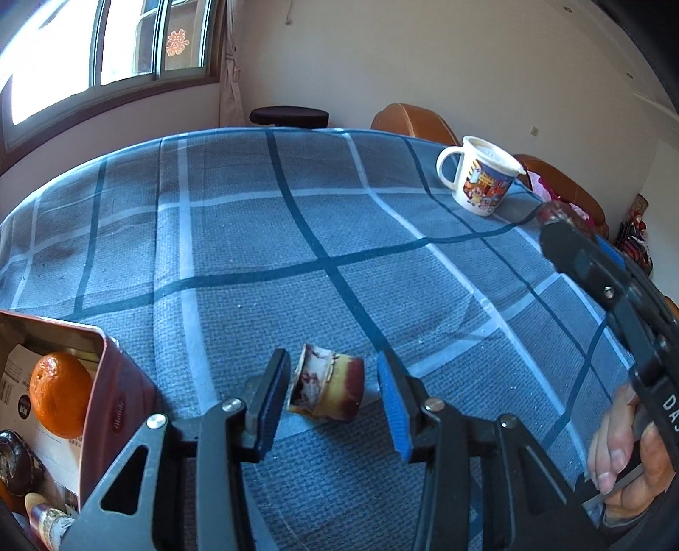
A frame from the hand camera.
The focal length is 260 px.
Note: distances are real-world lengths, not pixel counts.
How distant is the spot at (x=315, y=463) from the spot at (x=234, y=93)? Round it. Answer in a sentence.
That's roughly 94 inches.
depth check: the spot at (x=315, y=463) beyond the spot at (x=327, y=193)? Yes or no?
no
Need to know how much deeper the spot at (x=234, y=93) is than the spot at (x=404, y=302). Round it. Answer in a sentence.
Depth difference is 54 inches.
What distance separates the spot at (x=151, y=149) from the camera? Round it. Answer in a sentence.
It's 8 inches away.
what depth is the spot at (x=371, y=344) at
Round it. Tell me briefly.
6 inches.
How far off is the spot at (x=151, y=149) from the spot at (x=371, y=344)? Round it. Tell me briefly.
Just about 12 inches.
Distance from the spot at (x=327, y=193) to the spot at (x=178, y=415)? Round it. Tell me briefly.
10 inches
